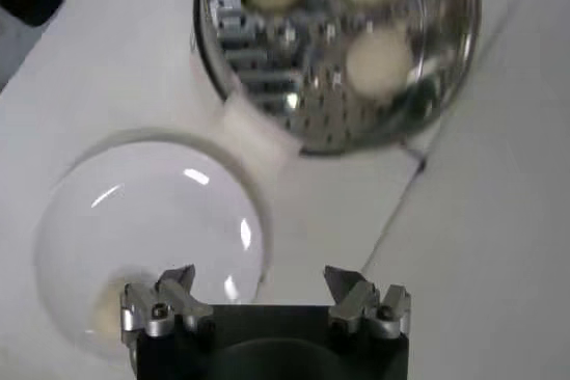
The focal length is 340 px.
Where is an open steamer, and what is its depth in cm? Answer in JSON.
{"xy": [345, 72], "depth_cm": 39.0}
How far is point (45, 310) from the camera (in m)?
0.436
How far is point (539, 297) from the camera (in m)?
0.650
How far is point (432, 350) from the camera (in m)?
0.601
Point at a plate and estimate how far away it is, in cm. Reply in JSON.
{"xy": [158, 239], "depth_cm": 48.9}
